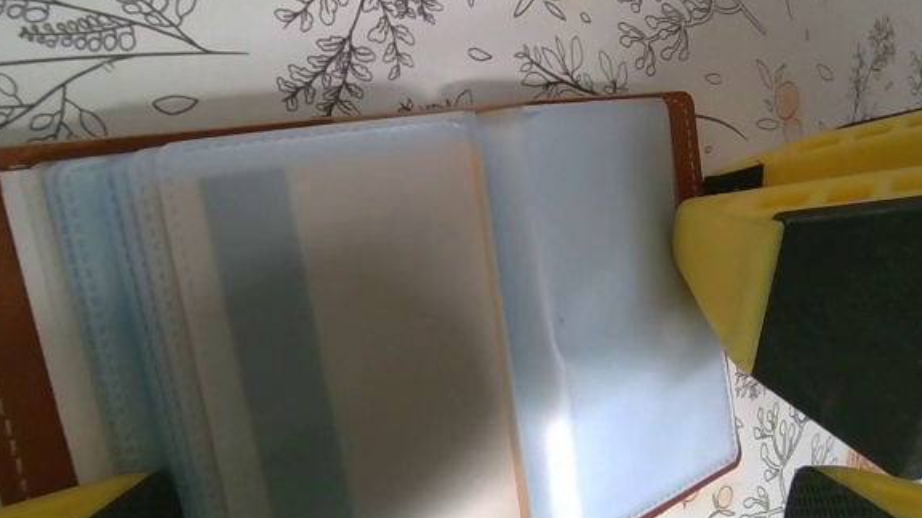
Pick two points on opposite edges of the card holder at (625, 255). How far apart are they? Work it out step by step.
Physical span ≈ 9.7 cm
Opposite edges: (580, 103), (639, 515)
Span in the image = √((639 − 580)² + (515 − 103)²) = 416 px
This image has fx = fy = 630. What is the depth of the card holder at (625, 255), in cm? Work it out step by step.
Depth = focal length × physical span / span in the image = 630 × 9.7 / 416 = 14.7 cm
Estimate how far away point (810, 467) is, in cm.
8.8
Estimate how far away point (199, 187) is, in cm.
8.8
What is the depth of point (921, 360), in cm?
10.7
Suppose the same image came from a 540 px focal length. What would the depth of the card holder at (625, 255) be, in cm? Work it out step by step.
Depth = focal length × physical span / span in the image = 540 × 9.7 / 416 = 12.6 cm
